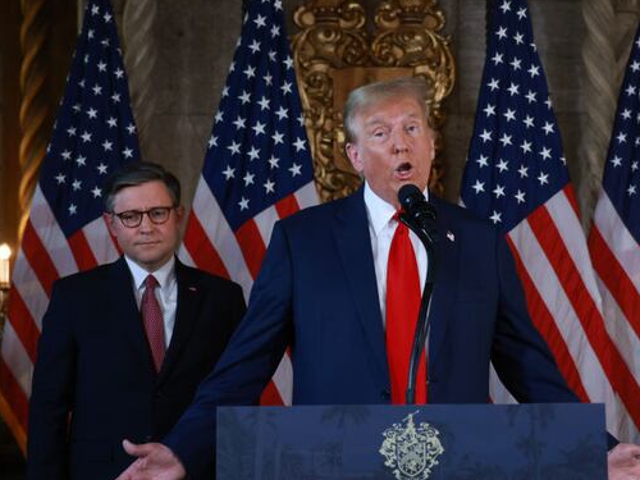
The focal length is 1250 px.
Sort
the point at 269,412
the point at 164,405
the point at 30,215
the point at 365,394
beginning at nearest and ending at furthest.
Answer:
the point at 269,412 → the point at 365,394 → the point at 164,405 → the point at 30,215

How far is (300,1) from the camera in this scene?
7.01m

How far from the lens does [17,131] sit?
26.9 ft

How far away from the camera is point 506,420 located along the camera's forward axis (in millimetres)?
2397

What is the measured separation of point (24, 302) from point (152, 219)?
2.25 metres

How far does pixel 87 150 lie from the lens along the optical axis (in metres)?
6.14

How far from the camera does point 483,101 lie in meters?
6.18

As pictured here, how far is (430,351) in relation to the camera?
2.99 metres

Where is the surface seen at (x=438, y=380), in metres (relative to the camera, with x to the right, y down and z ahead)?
(0.28, 0.34, 2.99)

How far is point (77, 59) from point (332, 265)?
3477mm

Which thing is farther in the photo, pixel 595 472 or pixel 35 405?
pixel 35 405

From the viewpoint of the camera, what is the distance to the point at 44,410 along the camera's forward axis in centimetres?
385

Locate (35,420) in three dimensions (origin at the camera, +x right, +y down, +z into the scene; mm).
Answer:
(-872, 553, 3836)

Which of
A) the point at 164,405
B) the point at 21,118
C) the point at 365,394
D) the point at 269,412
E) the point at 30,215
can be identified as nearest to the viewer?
the point at 269,412

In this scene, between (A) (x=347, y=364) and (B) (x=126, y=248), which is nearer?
(A) (x=347, y=364)

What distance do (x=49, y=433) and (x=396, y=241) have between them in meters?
1.40

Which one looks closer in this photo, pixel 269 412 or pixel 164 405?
pixel 269 412

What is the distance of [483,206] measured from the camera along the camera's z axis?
19.9 ft

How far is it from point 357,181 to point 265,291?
3.79 meters

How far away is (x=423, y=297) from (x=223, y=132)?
3.56 metres

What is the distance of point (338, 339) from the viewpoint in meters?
3.04

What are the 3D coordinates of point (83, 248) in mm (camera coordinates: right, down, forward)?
(-1133, 43, 6010)

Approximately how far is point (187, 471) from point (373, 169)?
87cm
